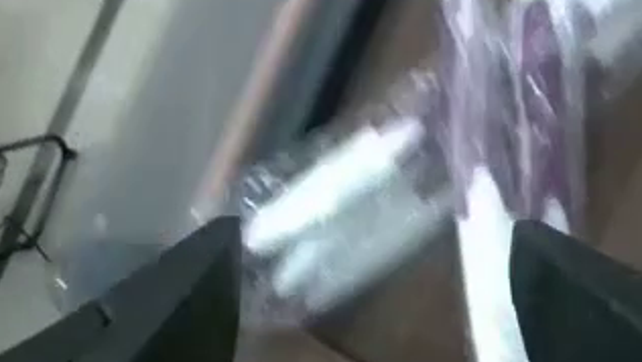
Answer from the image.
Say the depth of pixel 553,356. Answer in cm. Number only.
9

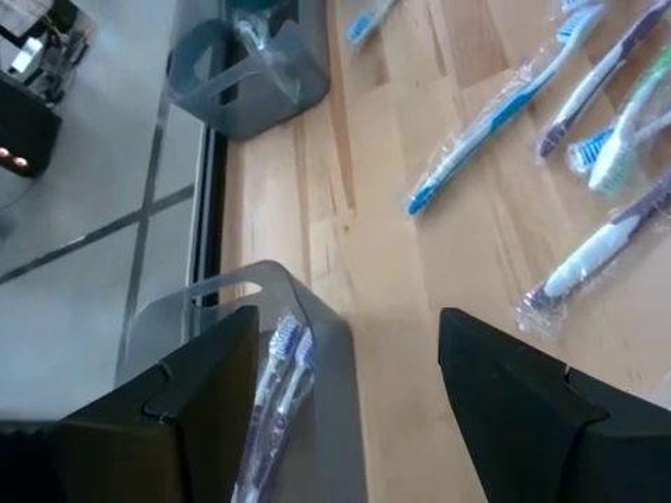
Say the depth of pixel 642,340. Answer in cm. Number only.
23

